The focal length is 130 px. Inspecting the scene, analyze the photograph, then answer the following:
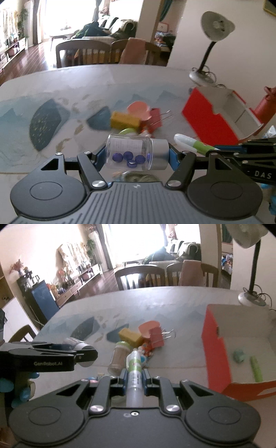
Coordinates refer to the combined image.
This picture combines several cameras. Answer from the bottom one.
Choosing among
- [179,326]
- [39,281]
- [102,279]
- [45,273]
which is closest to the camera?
[179,326]

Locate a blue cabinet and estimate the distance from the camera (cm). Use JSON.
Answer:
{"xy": [43, 298], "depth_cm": 192.5}

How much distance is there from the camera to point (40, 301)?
184.7 centimetres

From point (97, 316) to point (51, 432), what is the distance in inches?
21.40

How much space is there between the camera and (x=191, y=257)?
1506 millimetres

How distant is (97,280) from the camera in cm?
391.0

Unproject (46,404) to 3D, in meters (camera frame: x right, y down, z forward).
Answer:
(-0.047, 0.034, 0.050)

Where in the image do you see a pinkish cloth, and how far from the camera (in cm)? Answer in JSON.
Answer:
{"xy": [190, 273], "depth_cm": 87.8}

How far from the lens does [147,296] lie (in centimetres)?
57.2

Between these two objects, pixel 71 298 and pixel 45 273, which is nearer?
pixel 45 273

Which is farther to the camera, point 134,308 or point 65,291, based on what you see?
point 65,291

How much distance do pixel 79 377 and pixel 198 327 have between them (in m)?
0.388

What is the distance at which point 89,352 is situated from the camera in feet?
0.582

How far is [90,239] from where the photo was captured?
3338 mm

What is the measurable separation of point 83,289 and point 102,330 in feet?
11.739

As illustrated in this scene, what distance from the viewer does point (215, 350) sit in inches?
8.98

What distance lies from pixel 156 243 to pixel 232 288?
4.102m

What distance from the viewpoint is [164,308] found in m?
0.480

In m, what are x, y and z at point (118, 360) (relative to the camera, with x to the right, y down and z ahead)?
(-0.039, 0.045, 0.295)
